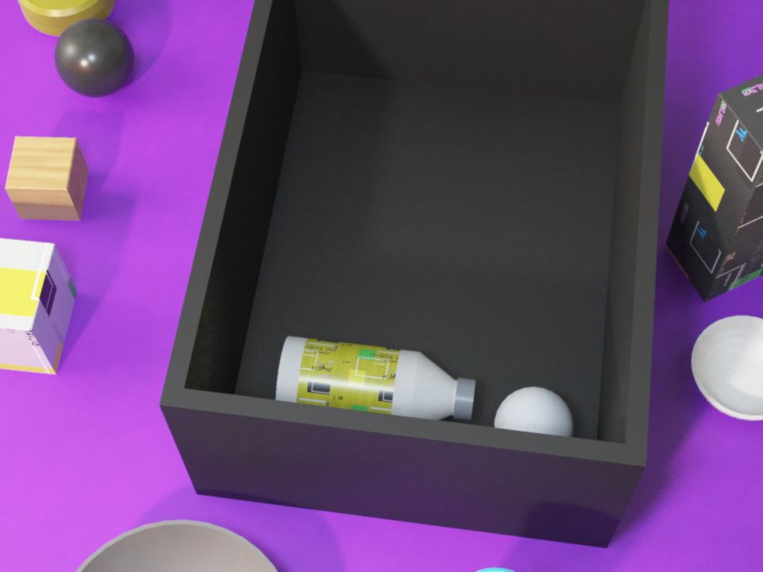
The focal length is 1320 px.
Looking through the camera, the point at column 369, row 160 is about 43 inches away.
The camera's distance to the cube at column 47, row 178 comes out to 41 inches.
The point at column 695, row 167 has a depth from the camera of 38 inches.
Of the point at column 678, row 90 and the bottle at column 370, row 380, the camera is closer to the bottle at column 370, row 380.
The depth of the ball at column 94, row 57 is 43 inches.
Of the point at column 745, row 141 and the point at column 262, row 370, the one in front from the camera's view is the point at column 745, row 141.
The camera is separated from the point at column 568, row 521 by 36 inches.
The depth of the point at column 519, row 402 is 37 inches.
